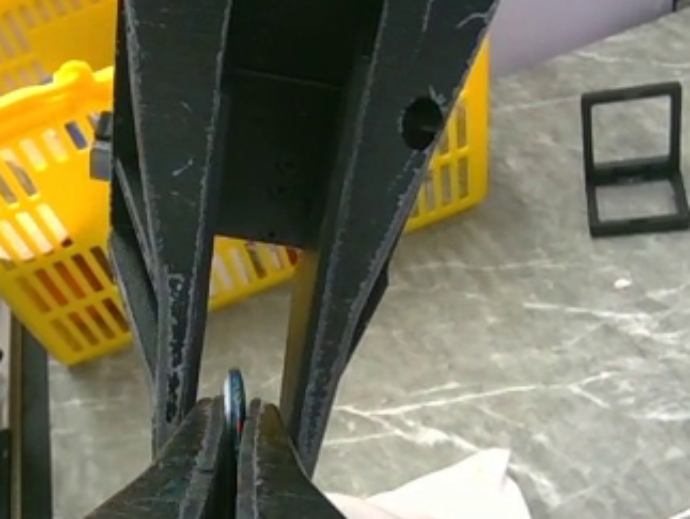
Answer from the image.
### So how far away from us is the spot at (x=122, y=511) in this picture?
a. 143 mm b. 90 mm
b.

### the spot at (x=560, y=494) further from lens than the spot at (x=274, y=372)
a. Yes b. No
b.

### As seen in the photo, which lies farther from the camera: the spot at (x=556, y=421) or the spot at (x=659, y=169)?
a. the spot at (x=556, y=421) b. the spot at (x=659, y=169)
b.

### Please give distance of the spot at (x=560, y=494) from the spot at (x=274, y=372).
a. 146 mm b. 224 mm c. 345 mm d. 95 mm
b.

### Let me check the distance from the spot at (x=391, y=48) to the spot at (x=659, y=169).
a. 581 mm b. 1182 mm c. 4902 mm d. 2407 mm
a.

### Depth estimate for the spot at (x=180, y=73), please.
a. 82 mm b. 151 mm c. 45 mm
b.

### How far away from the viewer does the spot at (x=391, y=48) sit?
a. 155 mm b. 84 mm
a.

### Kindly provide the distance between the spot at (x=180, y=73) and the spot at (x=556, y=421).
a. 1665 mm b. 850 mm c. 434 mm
c.

